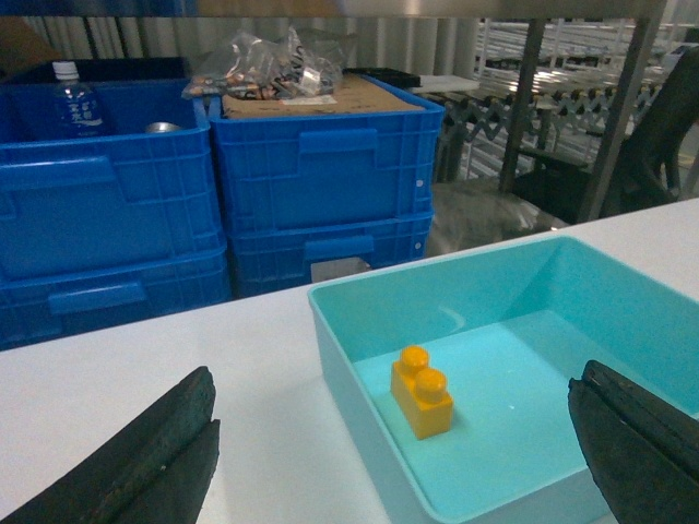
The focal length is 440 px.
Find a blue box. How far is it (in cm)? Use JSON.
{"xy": [326, 169], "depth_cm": 59.9}
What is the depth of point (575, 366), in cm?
45.4
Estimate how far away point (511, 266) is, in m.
0.486
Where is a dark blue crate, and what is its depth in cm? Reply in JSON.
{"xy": [79, 302], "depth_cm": 52.8}
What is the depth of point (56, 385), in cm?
43.5
